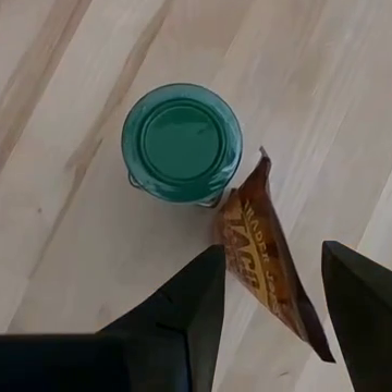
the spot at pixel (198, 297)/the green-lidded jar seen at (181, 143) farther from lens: green-lidded jar seen at (181, 143)
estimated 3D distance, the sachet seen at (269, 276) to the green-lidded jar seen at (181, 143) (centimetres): 6
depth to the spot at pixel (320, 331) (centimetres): 12
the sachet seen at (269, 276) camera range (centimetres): 13
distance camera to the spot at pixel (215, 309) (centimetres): 8
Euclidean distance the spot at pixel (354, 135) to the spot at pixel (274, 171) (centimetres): 6
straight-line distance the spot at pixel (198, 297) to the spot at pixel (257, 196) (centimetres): 7
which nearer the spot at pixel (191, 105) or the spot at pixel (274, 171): spot at pixel (191, 105)
